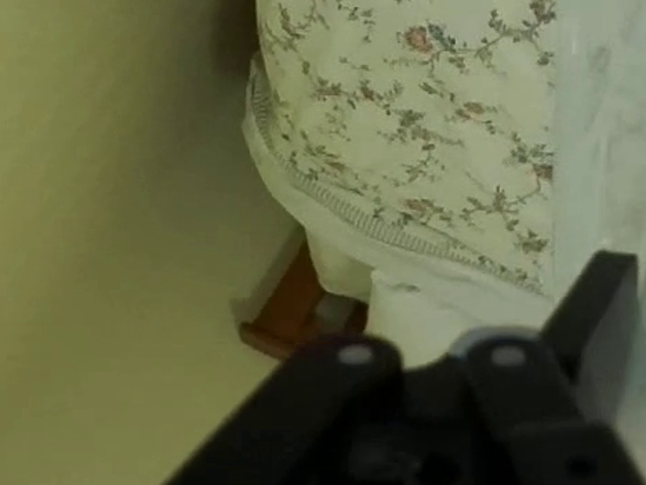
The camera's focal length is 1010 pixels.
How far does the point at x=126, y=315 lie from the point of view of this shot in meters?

1.9 meters.

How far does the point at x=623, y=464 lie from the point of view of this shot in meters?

0.1 meters.

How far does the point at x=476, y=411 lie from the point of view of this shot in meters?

0.1 meters.

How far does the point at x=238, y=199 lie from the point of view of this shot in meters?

2.0 meters.

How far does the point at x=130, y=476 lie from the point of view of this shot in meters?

1.8 meters.

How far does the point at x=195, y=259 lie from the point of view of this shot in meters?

1.9 meters.

